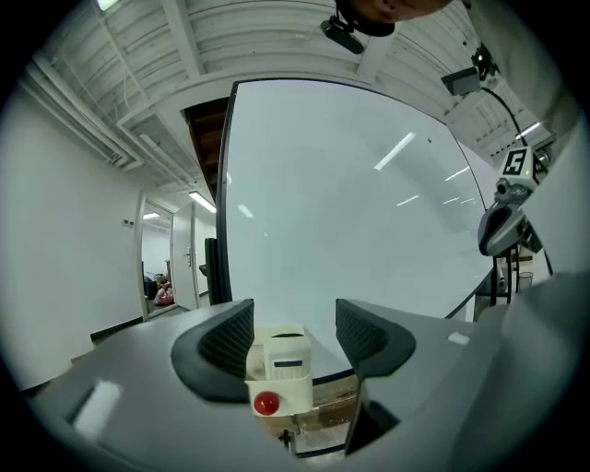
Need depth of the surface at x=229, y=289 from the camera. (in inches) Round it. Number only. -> 9
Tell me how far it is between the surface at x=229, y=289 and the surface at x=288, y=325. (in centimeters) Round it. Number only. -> 12
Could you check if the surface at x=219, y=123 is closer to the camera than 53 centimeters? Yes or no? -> no
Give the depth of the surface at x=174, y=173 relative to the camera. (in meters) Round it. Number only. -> 1.75
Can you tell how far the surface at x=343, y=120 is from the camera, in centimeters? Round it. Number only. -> 32
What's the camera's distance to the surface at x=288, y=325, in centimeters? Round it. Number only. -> 22
